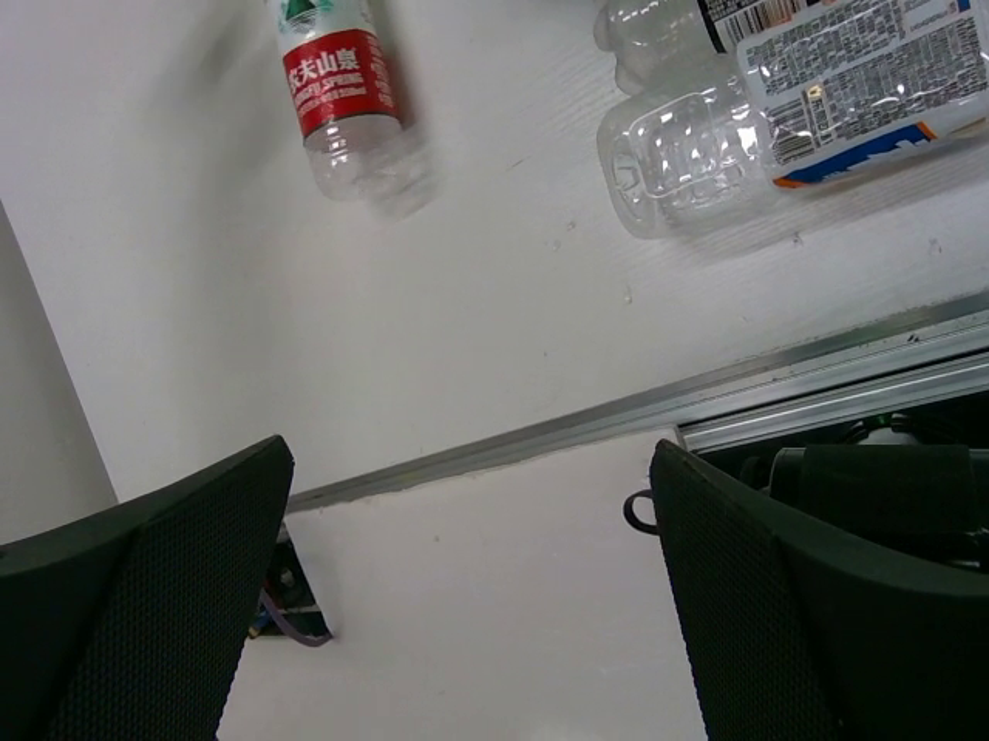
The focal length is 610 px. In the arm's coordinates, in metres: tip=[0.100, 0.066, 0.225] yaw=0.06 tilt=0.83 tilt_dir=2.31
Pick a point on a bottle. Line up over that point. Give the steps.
Bottle: pixel (328, 39)
Spot straight below the gripper: (713, 320)
Gap right in the picture ≈ -0.228 m
Gap up in the picture ≈ 0.155 m
Picture right, in the arm's axes = (cos(yaw), sin(yaw)) = (cos(0.06), sin(0.06)) = (0.998, 0.060)
Picture up, in the arm's axes = (-sin(yaw), cos(yaw)) = (-0.060, 0.998)
Move = gap right × picture right + gap up × picture up = -0.228 × (0.998, 0.060) + 0.155 × (-0.060, 0.998) = (-0.237, 0.141) m
Goal = tip + move = (0.100, 0.066) + (-0.237, 0.141) = (-0.137, 0.207) m
Length of the move = √((-0.237)² + 0.141²) = 0.276 m
Lined up to begin with (within 0.02 m)? 0.276 ≥ 0.02, so no
